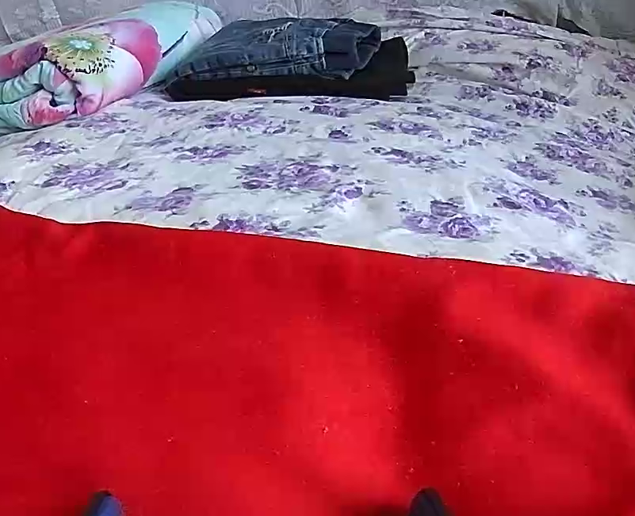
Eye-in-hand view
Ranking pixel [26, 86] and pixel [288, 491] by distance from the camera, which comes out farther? pixel [26, 86]
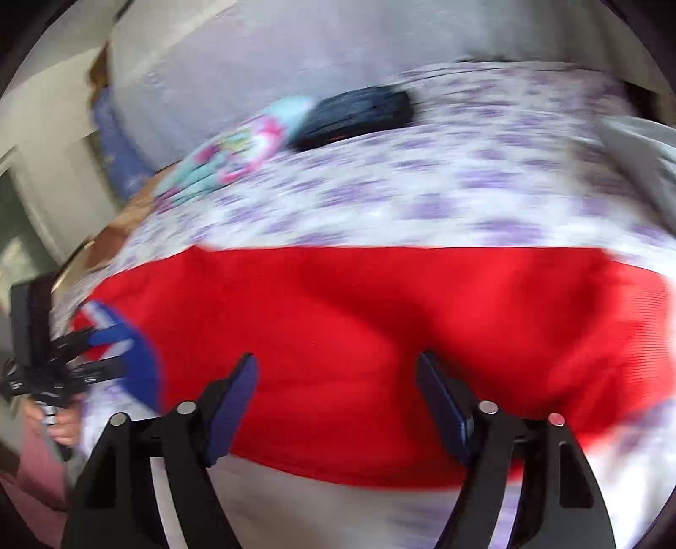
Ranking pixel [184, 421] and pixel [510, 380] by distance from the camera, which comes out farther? pixel [510, 380]
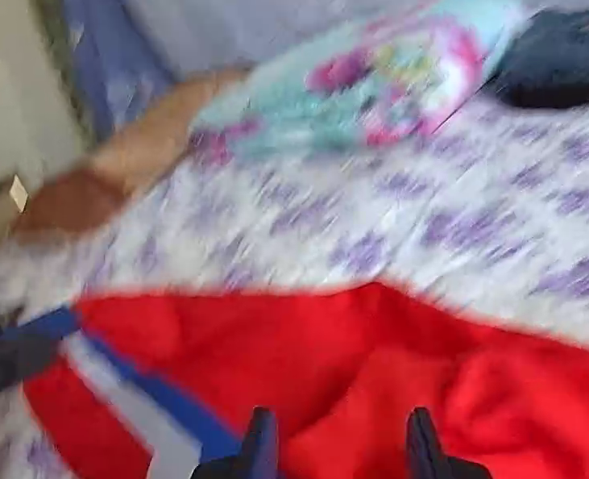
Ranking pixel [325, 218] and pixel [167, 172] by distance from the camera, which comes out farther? pixel [167, 172]
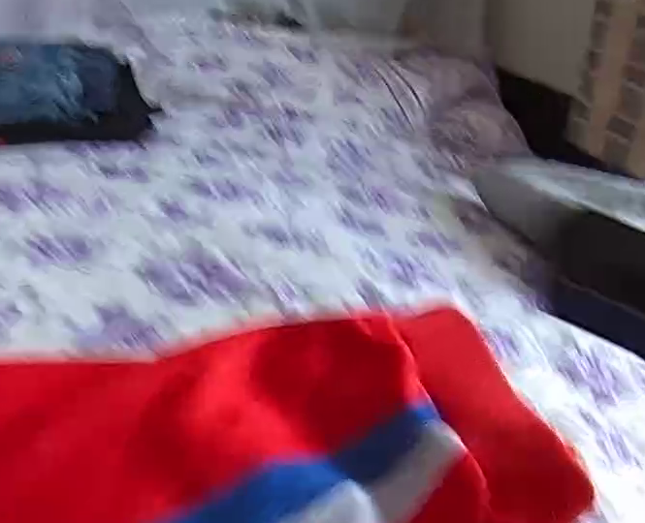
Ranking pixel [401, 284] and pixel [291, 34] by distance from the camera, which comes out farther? pixel [291, 34]
